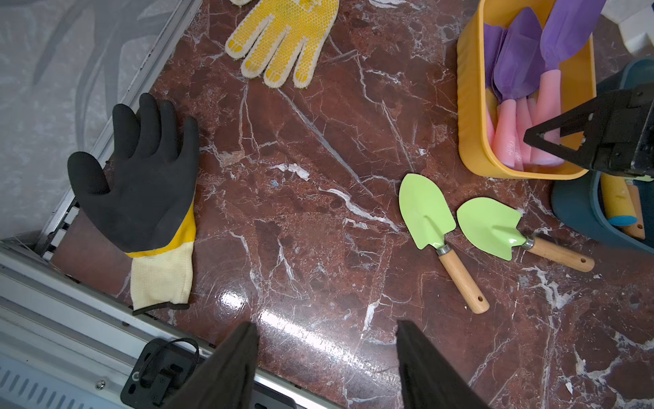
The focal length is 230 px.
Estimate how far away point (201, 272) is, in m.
0.294
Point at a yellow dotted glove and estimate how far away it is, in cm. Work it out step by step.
Location: (294, 24)
Edges: (243, 19), (320, 49)
Span in the image = sqrt((320 - 243)**2 + (49 - 19)**2) = 83 px
Actual span ~ 11.3 cm
Depth = focal length * actual span / span in the image = 230 * 11.3 / 83 = 31.3 cm
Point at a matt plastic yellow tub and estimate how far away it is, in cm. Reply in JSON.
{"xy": [498, 14], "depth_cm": 33.5}
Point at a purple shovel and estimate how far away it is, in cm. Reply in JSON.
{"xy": [573, 19], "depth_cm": 26.1}
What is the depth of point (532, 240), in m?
0.328
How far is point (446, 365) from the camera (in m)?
0.068
